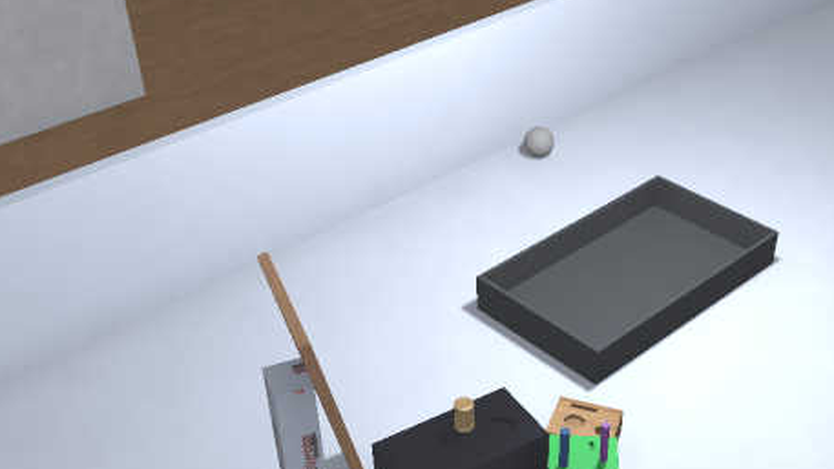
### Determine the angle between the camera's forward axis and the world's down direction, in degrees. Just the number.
56

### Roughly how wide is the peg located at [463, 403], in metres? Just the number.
0.018

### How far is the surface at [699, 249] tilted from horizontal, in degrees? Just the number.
0

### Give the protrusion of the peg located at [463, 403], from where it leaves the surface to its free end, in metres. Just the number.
0.028

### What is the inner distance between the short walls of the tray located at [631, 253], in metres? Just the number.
0.312

